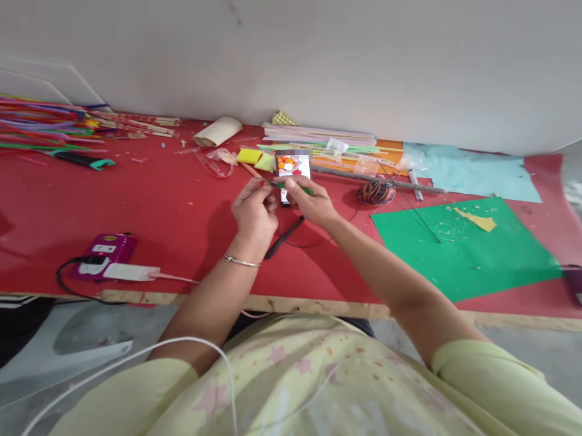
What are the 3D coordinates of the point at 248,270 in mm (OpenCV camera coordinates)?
(-64, 107, 295)

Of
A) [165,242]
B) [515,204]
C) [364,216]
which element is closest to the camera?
[165,242]

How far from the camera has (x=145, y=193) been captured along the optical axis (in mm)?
433

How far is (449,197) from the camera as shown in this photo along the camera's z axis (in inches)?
18.88

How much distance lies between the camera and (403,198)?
46.2cm

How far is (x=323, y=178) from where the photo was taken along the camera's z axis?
0.462 metres

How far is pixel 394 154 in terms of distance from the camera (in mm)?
532

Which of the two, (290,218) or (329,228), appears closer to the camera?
(329,228)

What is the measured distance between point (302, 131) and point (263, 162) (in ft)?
0.521

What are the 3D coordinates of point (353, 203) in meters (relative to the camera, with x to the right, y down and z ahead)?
(0.151, -0.046, 0.452)

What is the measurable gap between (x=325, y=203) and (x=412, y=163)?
1.178ft

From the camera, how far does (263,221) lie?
0.309 metres

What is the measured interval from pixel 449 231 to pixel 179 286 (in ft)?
1.936

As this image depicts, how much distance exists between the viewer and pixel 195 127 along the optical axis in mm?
533

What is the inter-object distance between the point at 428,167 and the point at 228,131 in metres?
0.544

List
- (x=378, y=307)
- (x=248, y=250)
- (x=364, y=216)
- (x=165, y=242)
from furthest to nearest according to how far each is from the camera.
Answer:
(x=364, y=216) → (x=165, y=242) → (x=378, y=307) → (x=248, y=250)

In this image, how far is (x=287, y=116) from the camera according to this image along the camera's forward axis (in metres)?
0.493

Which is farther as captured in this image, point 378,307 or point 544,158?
point 544,158

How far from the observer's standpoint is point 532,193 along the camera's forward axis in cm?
50.4

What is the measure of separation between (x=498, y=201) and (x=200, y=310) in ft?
2.404

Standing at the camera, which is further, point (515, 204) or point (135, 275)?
point (515, 204)

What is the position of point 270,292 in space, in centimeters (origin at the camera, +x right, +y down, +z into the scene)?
(-3.8, 18.5, 35.6)

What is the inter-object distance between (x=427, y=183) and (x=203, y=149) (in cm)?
59.3
